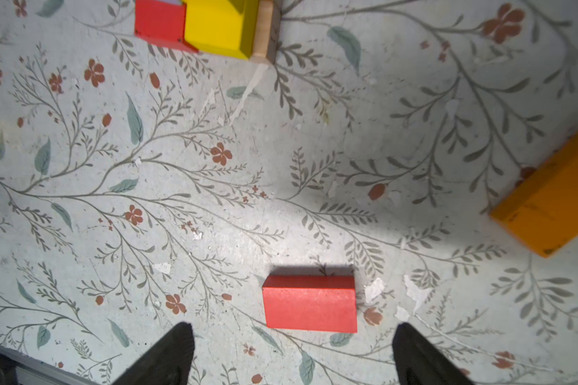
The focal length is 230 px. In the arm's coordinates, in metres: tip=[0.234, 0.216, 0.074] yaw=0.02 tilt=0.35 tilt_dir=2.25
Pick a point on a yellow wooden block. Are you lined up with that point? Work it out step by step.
Yellow wooden block: pixel (219, 32)
Where the gripper would land: (313, 262)
Offset right in the image: about -0.042 m
Offset up in the image: about 0.121 m
Image right, in the arm's axes = (cos(yaw), sin(yaw)) = (cos(0.02), sin(0.02)) = (1.000, 0.020)
Image up, in the arm's axes = (-sin(yaw), cos(yaw)) = (-0.020, 1.000)
Move = offset right * image right + offset up * image up = -0.042 * (1.000, 0.020) + 0.121 * (-0.020, 1.000) = (-0.044, 0.120) m
Target = tip + move = (0.234, 0.216) + (-0.044, 0.120) = (0.190, 0.336) m
Length of the move = sqrt((-0.044)^2 + 0.120^2) = 0.128 m
Lined up (within 0.02 m)? 0.128 >= 0.02, so no
